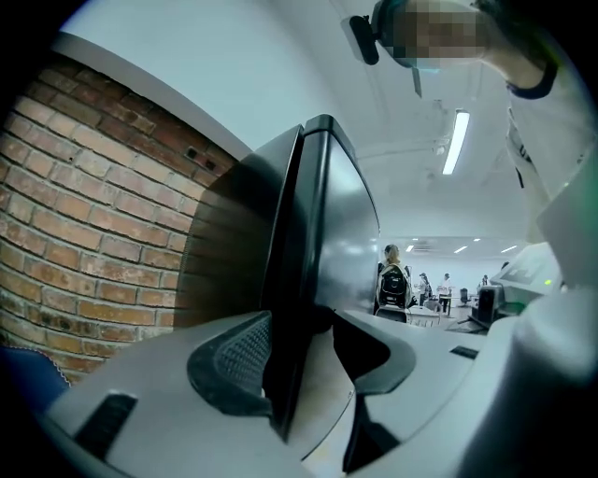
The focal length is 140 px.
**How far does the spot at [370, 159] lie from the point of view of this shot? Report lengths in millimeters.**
Depth: 1840 mm.

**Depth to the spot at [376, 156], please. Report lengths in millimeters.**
The spot at [376, 156] sits about 1761 mm away.

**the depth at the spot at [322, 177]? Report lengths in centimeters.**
The spot at [322, 177] sits about 11.6 cm away.

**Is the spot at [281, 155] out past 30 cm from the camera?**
No.

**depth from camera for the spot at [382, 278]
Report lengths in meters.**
1.271 m.

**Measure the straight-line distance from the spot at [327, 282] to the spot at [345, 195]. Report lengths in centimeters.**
I get 8.8 cm.

